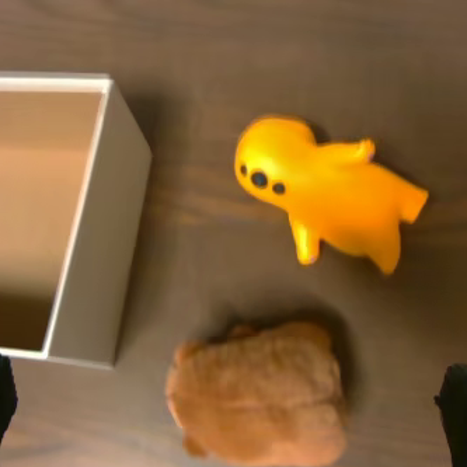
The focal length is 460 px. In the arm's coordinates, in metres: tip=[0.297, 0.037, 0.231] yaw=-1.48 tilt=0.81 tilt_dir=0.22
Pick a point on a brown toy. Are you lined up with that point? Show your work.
Brown toy: pixel (253, 389)
Spot straight below the gripper: (264, 401)
Gap right in the picture ≈ -0.005 m
Gap up in the picture ≈ 0.007 m
Picture right, in the arm's axes = (cos(yaw), sin(yaw)) = (cos(-1.48), sin(-1.48)) = (0.091, -0.996)
Picture up, in the arm's axes = (-sin(yaw), cos(yaw)) = (0.996, 0.091)
Move = gap right · picture right + gap up · picture up = -0.005 · (0.091, -0.996) + 0.007 · (0.996, 0.091) = (0.007, 0.006) m
Target = tip + move = (0.297, 0.037) + (0.007, 0.006) = (0.304, 0.043) m
Distance to move = √(0.007² + 0.006²) = 0.009 m
Lined up (within 0.02 m)? 0.009 < 0.02, so yes
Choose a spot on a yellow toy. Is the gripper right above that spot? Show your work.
Yellow toy: pixel (347, 201)
Spot straight below the gripper: (264, 401)
Gap right in the picture ≈ 0.056 m
Gap up in the picture ≈ 0.123 m
Picture right, in the arm's axes = (cos(yaw), sin(yaw)) = (cos(-1.48), sin(-1.48)) = (0.091, -0.996)
Picture up, in the arm's axes = (-sin(yaw), cos(yaw)) = (0.996, 0.091)
Move = gap right · picture right + gap up · picture up = 0.056 · (0.091, -0.996) + 0.123 · (0.996, 0.091) = (0.128, -0.045) m
Target = tip + move = (0.297, 0.037) + (0.128, -0.045) = (0.425, -0.008) m
Distance to move = √(0.128² + (-0.045)²) = 0.136 m
Lined up (within 0.02 m)? 0.136 ≥ 0.02, so no
